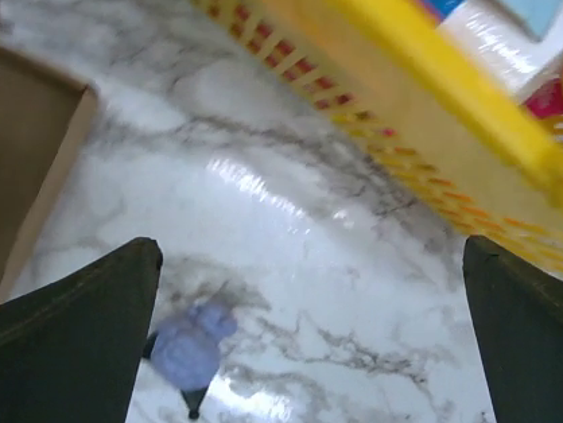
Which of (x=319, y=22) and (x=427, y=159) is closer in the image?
(x=319, y=22)

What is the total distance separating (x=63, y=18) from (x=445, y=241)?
0.319 metres

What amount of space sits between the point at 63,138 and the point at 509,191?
270mm

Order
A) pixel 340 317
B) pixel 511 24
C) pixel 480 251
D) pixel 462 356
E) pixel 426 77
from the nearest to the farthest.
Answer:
1. pixel 480 251
2. pixel 426 77
3. pixel 511 24
4. pixel 340 317
5. pixel 462 356

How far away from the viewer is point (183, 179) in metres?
0.370

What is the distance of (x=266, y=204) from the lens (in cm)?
38.4

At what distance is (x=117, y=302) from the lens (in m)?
0.125

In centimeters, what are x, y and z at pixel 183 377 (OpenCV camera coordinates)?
(-6.0, 10.3, 34.1)

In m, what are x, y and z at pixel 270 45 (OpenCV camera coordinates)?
(-0.007, -0.097, 0.303)

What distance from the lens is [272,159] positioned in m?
0.383

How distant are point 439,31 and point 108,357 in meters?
0.125

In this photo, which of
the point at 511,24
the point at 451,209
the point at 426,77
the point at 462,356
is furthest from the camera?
the point at 462,356

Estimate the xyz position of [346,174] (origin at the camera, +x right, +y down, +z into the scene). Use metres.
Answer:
(0.050, -0.028, 0.397)

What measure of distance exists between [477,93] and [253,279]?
25.6 cm

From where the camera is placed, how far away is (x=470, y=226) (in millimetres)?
366

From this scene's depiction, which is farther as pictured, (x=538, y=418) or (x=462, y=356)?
(x=462, y=356)

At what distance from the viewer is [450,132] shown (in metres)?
0.225

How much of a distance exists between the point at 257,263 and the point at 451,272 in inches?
6.27

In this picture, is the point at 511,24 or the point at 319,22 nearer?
the point at 319,22

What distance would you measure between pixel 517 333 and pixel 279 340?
0.300 m

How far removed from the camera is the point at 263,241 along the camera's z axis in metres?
0.386

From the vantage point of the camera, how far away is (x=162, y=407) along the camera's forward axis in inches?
14.81

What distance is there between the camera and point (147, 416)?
1.229ft
